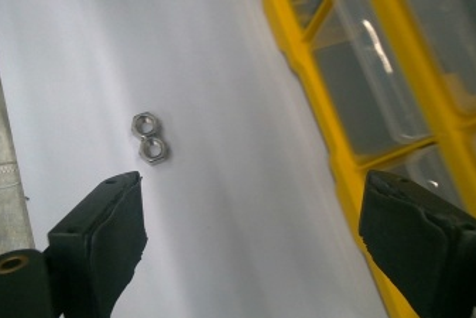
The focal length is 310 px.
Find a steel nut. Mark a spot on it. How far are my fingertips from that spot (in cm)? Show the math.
Where the fingertips would meet: at (248, 187), depth ≈ 11.2 cm
Steel nut: at (146, 123), depth ≈ 25.8 cm
Forward = object depth - fingertip depth = 25.8 - 11.2 = 14.6 cm
Right of the fingertips ≈ -7.4 cm
Down from the fingertips ≈ -4.5 cm
Straight-line distance = sqrt(forward^2 + right^2 + down^2) = sqrt(14.6^2 + (-7.4)^2 + (-4.5)^2) = 17.0 cm
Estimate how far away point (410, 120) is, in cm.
17.3
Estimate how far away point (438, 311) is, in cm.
6.7
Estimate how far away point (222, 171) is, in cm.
25.8
